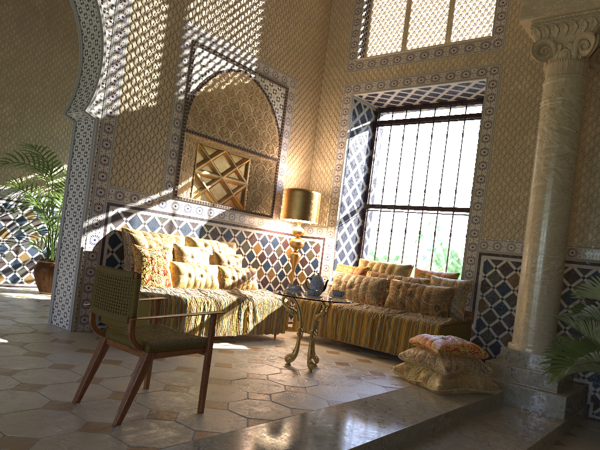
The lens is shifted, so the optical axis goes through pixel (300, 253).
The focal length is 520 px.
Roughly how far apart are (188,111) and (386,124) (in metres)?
4.66

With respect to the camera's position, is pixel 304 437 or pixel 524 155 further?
pixel 524 155

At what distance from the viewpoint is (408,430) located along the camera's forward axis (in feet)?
16.4

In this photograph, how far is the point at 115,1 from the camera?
755 centimetres

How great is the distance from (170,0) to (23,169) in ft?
18.8

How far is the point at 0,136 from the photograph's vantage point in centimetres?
1116

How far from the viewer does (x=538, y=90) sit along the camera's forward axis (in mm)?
8495

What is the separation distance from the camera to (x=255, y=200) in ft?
34.0

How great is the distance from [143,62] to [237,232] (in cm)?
337

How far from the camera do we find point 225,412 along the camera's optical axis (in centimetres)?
473

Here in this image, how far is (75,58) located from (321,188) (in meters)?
6.69

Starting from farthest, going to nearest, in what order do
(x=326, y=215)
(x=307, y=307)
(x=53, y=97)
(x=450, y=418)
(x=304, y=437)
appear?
(x=53, y=97), (x=326, y=215), (x=307, y=307), (x=450, y=418), (x=304, y=437)

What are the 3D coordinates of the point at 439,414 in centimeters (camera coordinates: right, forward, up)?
(150, 557, -172)

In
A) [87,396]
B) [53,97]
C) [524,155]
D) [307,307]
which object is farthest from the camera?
[53,97]

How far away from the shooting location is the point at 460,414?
603 centimetres

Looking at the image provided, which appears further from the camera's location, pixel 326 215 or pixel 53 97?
pixel 53 97

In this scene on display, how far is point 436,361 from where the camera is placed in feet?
21.9

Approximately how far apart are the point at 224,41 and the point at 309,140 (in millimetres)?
2882

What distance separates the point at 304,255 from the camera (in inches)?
445

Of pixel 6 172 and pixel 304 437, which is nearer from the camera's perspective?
pixel 304 437

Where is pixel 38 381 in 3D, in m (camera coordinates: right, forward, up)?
(-2.49, 4.95, -1.22)

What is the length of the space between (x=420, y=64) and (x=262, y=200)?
4.01 m

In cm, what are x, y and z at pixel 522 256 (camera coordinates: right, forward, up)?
(330, 769, -4)
